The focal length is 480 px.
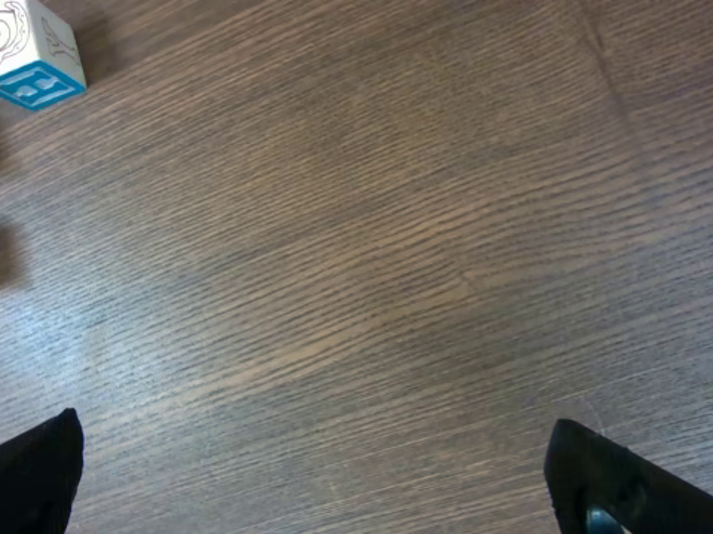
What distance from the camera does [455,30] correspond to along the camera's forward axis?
19.6 cm

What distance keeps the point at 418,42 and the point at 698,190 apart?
0.12 meters

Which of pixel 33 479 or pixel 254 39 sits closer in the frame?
pixel 33 479

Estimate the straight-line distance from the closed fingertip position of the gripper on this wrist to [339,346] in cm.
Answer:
9.8

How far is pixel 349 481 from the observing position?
19.0cm

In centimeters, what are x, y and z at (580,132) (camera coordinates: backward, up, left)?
(-19.1, 5.1, -8.5)

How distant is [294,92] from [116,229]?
3.81 inches

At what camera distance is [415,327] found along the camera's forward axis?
191 millimetres

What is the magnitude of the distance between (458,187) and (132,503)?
0.19m

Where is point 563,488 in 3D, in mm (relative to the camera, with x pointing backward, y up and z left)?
(-92, -41, -38)

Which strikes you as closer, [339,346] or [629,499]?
[629,499]

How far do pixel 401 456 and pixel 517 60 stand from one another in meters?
0.16

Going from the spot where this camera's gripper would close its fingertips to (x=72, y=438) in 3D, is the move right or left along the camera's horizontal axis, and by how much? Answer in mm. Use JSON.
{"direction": "left", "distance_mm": 46}

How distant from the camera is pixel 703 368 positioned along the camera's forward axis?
184 millimetres

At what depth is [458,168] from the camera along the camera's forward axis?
0.19m

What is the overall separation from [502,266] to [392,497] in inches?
3.91

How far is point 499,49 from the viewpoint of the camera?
194 millimetres

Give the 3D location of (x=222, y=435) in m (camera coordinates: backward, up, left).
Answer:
(-0.194, -0.069, 0.056)

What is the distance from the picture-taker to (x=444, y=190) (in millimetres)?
193

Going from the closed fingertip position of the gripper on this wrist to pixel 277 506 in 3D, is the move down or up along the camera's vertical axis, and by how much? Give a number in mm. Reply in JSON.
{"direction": "down", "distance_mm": 62}

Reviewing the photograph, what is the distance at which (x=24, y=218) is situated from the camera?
205 mm

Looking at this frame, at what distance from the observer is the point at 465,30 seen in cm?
19.6

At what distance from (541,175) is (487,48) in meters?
0.06

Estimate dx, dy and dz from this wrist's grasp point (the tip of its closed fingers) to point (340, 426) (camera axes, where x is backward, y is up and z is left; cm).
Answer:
(-9.7, -2.9, -0.2)
